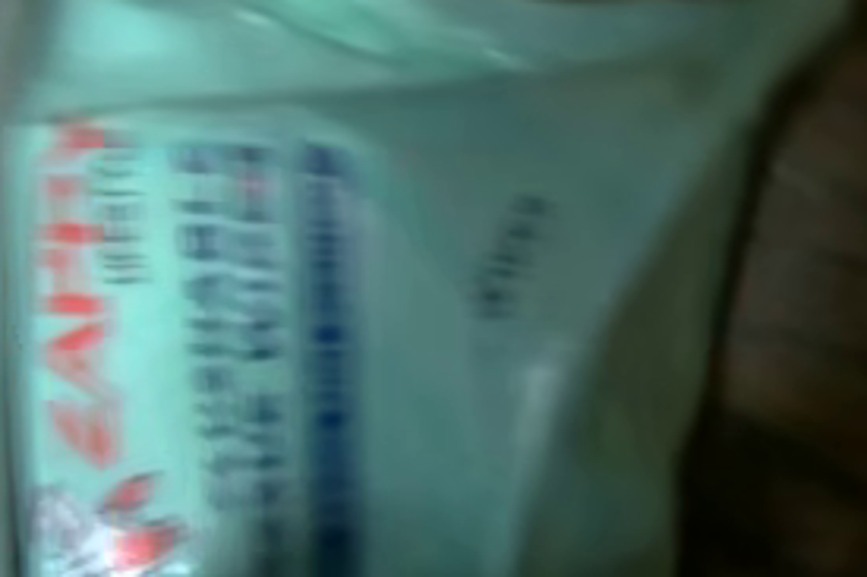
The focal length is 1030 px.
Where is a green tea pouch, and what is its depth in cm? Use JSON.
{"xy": [376, 174], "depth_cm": 7.6}
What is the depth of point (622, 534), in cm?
8.6
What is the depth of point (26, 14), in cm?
9.2
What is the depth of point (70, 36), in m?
0.092
